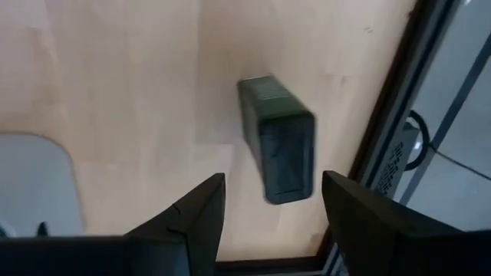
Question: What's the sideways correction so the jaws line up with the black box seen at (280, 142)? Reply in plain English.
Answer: About 7 mm right.

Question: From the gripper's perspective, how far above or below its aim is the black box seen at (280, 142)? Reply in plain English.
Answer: Jog 8 mm up.

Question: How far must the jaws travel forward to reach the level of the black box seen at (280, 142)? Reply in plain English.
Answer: I'd say 24 mm.

